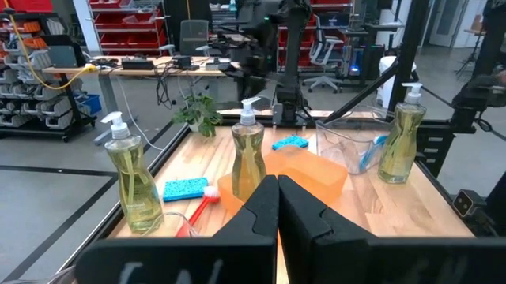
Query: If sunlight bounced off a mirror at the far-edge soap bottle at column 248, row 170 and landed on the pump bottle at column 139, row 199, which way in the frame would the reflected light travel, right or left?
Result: left
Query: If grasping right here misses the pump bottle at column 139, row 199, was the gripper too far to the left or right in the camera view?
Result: right
